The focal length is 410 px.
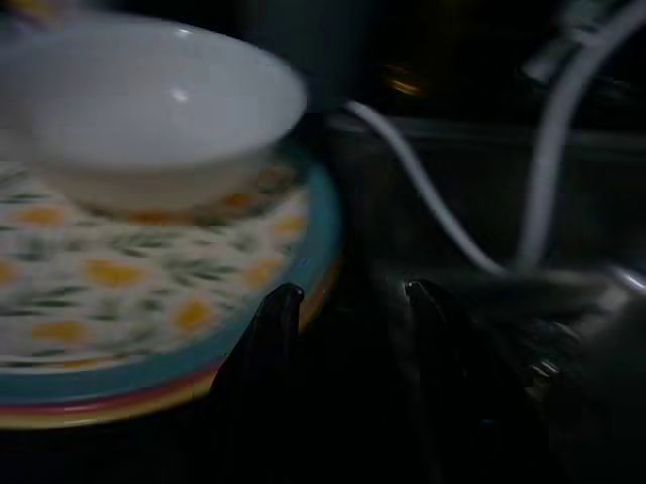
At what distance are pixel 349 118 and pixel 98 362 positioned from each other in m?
0.331

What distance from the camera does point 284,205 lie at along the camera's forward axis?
0.211m

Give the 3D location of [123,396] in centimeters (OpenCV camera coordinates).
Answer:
(-6.2, 4.8, 12.6)

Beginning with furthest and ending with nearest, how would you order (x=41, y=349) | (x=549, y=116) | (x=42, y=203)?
(x=549, y=116)
(x=42, y=203)
(x=41, y=349)

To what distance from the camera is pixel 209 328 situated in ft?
0.508

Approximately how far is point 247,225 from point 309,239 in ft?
0.119

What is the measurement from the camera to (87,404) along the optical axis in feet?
0.392

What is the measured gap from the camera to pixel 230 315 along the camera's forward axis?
160 millimetres

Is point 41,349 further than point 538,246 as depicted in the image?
No

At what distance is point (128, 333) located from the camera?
0.495 feet

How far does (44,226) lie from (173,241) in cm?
5.8

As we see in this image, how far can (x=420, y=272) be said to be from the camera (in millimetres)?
479

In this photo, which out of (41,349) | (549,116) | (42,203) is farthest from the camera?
(549,116)

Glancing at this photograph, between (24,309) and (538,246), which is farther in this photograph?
(538,246)

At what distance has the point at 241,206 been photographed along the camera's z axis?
210 mm

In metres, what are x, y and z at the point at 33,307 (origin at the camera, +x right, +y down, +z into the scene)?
(-0.111, 0.025, 0.154)

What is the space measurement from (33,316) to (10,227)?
0.185 ft

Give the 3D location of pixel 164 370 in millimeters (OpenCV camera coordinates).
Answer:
(-53, 43, 135)

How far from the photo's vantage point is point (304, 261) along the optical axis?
0.175m

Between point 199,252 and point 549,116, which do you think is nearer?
point 199,252

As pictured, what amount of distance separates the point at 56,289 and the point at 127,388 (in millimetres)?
63

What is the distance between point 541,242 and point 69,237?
31.9 cm

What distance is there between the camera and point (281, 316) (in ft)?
0.294
